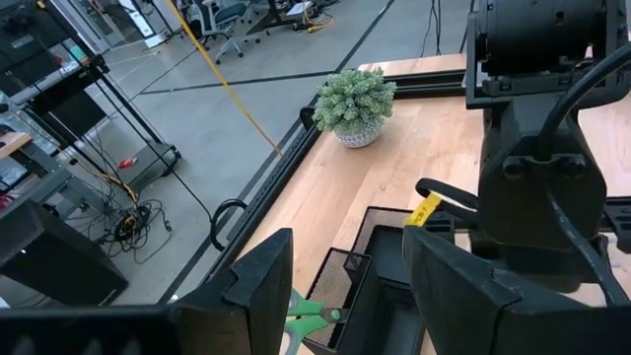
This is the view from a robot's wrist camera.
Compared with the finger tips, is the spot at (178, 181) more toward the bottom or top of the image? top
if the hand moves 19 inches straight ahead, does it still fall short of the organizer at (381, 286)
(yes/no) no
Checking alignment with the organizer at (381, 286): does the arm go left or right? right
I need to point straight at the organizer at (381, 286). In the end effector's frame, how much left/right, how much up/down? 2.6 inches to the right, 7.7 inches down
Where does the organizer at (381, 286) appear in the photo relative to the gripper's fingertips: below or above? below
